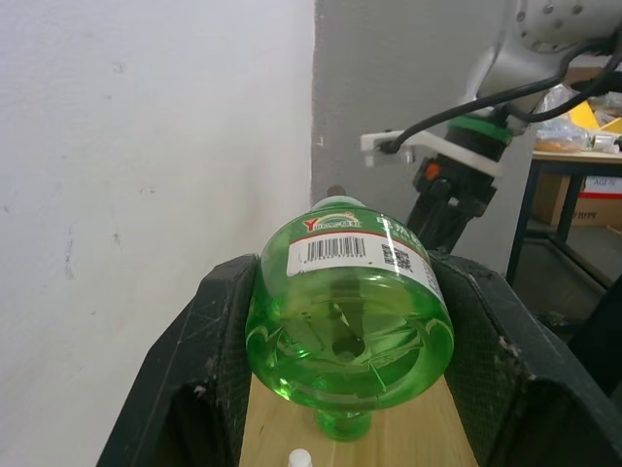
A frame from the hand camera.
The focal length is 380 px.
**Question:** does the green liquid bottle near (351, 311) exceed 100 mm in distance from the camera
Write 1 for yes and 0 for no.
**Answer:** 0

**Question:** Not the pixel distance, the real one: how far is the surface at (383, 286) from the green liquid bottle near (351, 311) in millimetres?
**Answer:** 8

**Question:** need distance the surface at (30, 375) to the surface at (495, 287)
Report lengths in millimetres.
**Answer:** 155

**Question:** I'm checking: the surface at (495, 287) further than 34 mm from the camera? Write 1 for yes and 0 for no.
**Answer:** 1

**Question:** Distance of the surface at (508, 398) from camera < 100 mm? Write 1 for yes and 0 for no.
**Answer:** 1

